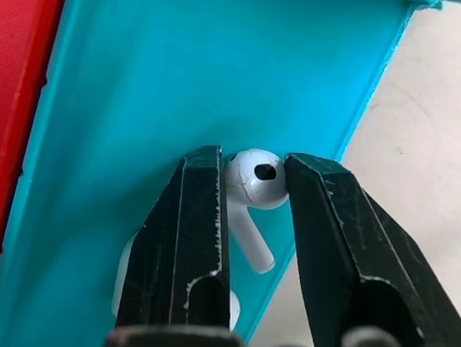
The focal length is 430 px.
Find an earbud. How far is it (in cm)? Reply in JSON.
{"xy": [255, 184], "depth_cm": 9.6}
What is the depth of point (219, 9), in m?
0.093
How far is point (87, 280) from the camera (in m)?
0.104
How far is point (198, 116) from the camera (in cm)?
10.2
